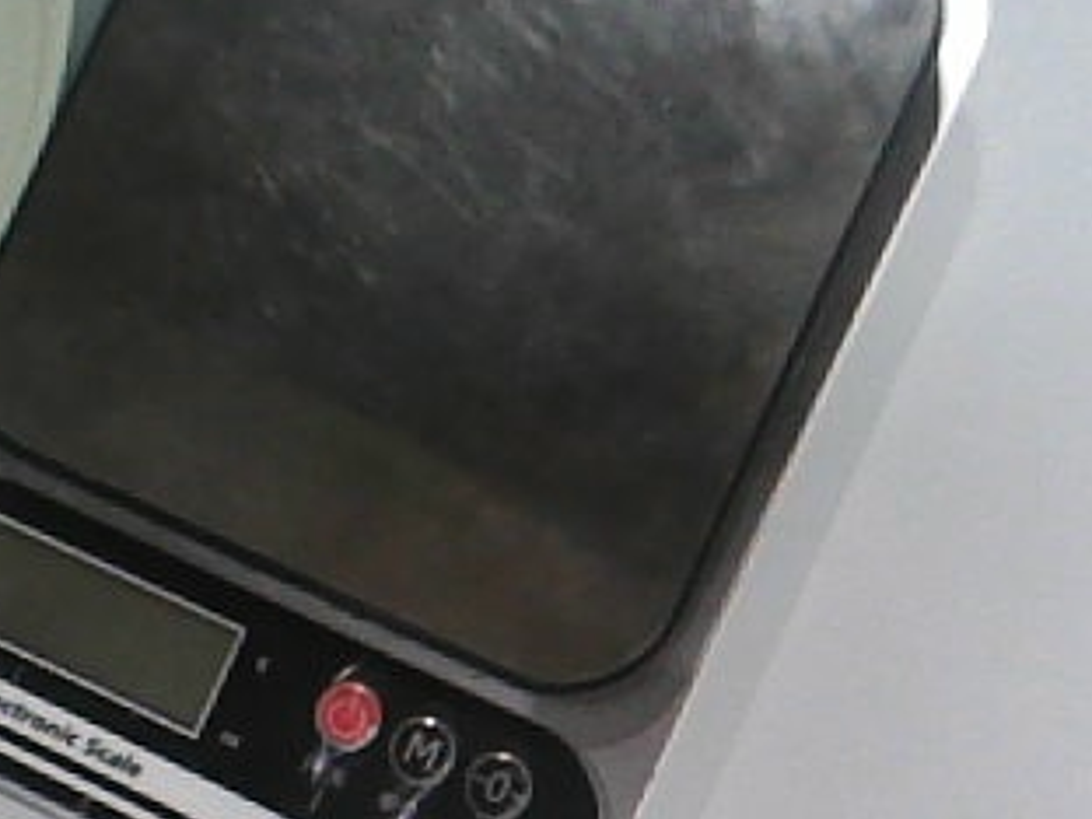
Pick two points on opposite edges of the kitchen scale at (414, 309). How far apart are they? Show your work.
Physical size ≈ 13.9 cm
Edges: (37, 168), (768, 497)
Apparent size = √((768 - 37)² + (497 - 168)²) = 802 px
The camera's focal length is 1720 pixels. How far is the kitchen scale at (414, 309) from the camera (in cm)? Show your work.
Distance from the camera = focal length × physical size / apparent size = 1720 × 13.9 / 802 = 29.8 cm
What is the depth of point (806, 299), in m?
0.280
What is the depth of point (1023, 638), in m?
0.305
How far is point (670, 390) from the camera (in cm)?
28.2
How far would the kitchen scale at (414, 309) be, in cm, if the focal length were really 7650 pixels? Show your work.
Distance from the camera = focal length × physical size / apparent size = 7650 × 13.9 / 802 = 132.6 cm
